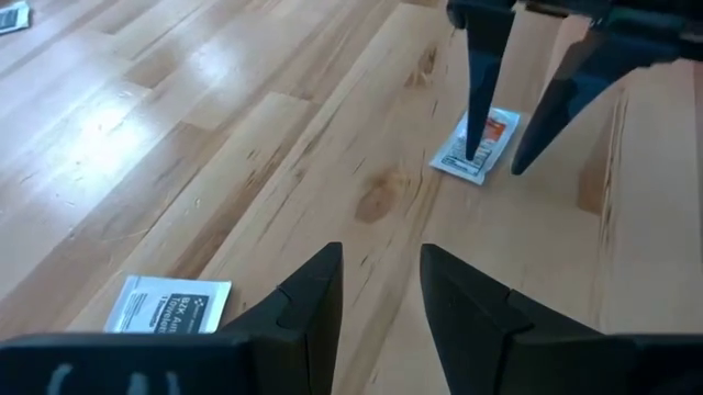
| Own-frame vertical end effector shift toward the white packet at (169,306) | down |
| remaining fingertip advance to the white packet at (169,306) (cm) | 4.8 |
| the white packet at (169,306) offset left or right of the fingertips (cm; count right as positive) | -10.1 |
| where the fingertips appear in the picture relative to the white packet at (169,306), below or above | above |
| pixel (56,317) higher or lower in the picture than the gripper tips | lower |
